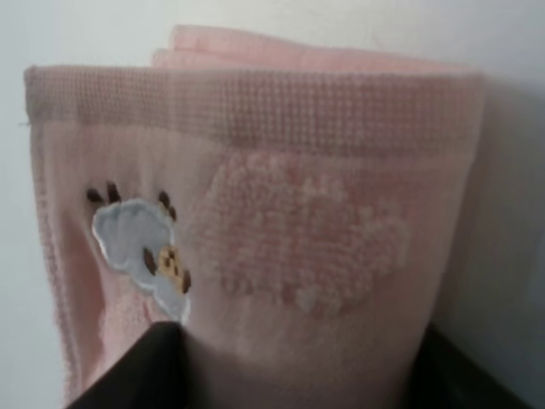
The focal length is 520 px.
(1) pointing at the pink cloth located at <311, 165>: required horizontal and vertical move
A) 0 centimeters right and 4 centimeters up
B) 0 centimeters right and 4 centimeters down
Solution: A
